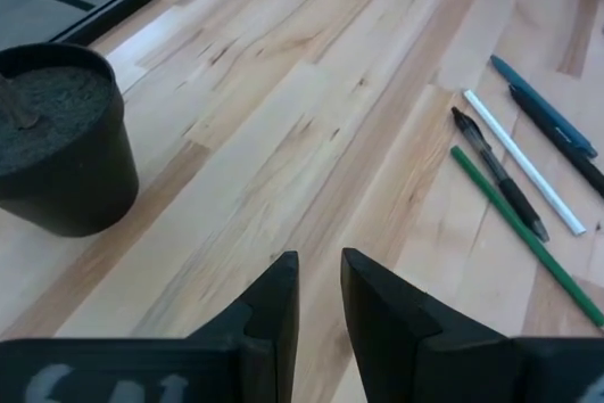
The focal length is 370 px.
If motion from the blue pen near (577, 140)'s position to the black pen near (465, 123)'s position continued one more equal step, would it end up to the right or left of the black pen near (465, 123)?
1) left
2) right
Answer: 1)
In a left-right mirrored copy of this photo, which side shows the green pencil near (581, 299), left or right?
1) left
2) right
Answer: 1)
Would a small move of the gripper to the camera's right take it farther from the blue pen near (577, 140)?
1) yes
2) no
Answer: 2)
